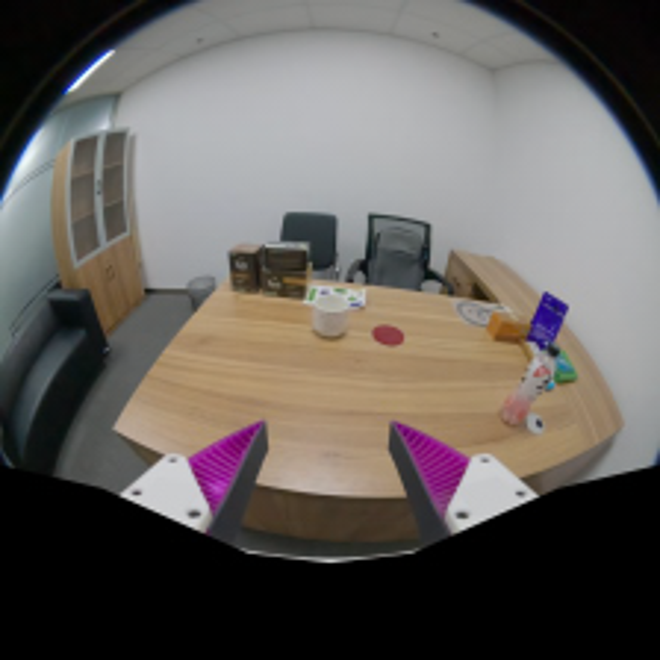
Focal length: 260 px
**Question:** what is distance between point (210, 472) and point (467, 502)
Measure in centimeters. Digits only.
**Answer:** 10.6

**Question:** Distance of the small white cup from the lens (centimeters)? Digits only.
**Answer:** 62.3

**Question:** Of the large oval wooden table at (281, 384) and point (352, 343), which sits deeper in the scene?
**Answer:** point (352, 343)

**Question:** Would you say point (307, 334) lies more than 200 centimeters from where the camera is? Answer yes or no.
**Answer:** no

